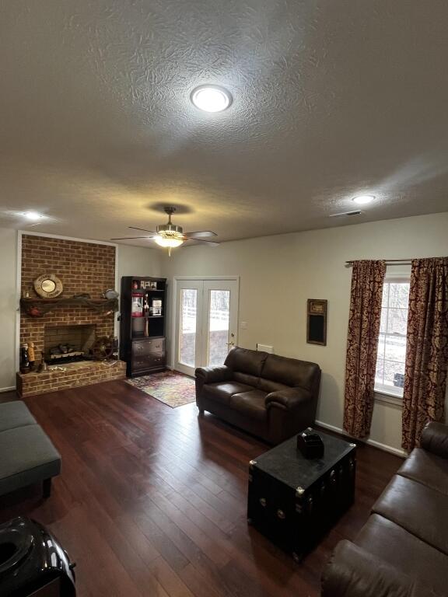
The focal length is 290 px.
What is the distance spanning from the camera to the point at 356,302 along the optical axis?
11.6ft

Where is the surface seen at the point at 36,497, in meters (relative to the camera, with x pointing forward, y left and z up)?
(2.46, 1.60, -1.70)

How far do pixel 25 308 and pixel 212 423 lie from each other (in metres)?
3.67

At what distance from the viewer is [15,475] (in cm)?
221

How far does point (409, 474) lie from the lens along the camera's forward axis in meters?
2.14

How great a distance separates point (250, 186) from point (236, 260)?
2.65 m

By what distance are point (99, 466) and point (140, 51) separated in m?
3.32

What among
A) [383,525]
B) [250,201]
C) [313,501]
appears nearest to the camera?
[383,525]

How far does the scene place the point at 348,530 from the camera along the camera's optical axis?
222 cm

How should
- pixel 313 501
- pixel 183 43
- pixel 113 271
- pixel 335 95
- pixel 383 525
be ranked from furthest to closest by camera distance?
1. pixel 113 271
2. pixel 313 501
3. pixel 383 525
4. pixel 335 95
5. pixel 183 43

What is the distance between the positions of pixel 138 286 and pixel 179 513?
4396 mm

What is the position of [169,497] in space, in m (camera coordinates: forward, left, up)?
(2.50, 0.47, -1.73)

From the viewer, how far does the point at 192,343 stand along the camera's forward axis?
233 inches

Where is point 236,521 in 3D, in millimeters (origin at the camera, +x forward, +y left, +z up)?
(2279, -101, -1758)

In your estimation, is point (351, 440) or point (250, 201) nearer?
point (250, 201)

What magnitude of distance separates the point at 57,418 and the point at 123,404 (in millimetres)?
883

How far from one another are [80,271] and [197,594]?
509 centimetres

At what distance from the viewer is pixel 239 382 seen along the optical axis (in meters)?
4.30

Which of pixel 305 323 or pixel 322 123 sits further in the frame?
pixel 305 323

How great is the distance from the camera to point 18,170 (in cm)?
227

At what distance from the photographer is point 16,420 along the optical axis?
9.49ft

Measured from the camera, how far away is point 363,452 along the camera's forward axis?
3.37m
